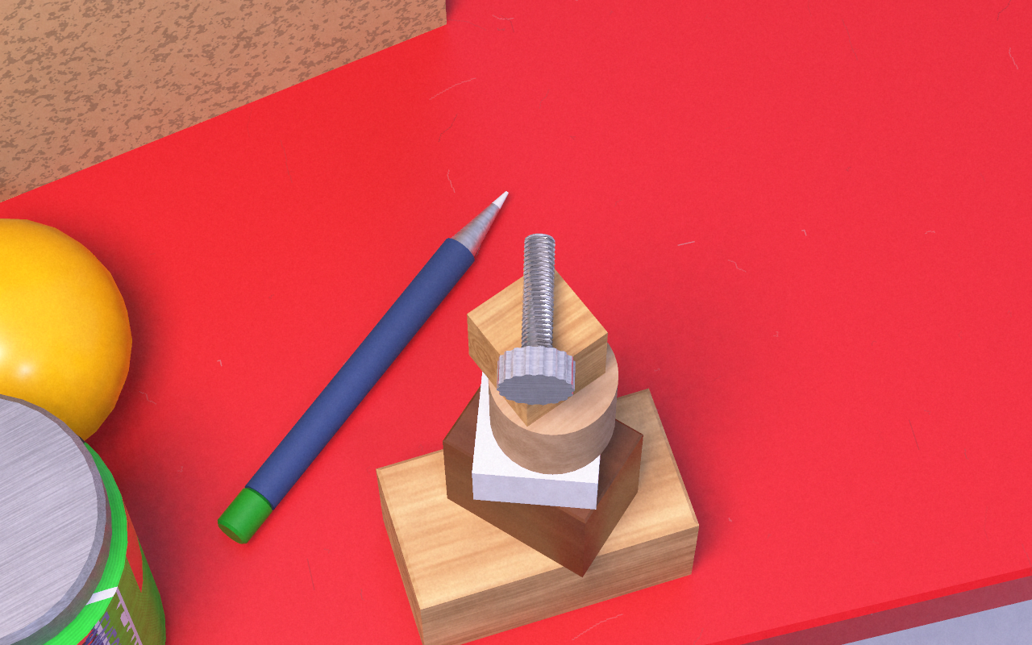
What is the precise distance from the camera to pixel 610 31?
35.46 inches

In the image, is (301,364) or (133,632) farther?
(301,364)

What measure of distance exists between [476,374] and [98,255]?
130 millimetres

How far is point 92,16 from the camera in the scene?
0.806 metres

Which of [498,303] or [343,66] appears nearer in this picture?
[498,303]

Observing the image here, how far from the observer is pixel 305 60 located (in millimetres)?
883

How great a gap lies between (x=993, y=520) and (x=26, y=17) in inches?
13.03

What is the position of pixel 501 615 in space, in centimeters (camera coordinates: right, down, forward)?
(-0.4, 8.7, 79.7)

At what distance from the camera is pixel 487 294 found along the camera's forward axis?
860 mm

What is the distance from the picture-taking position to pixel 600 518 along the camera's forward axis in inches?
29.44

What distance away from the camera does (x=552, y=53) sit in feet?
2.944

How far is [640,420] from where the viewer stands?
79.3cm

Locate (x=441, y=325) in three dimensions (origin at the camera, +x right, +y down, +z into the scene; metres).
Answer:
(-0.024, 0.001, 0.856)

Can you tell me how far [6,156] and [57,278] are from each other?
3.07 inches

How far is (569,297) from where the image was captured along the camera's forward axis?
0.678m

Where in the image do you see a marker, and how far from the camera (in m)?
(355, 379), 0.836 m

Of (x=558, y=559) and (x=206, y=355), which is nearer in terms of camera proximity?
(x=558, y=559)

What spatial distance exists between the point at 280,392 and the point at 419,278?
5.7 cm
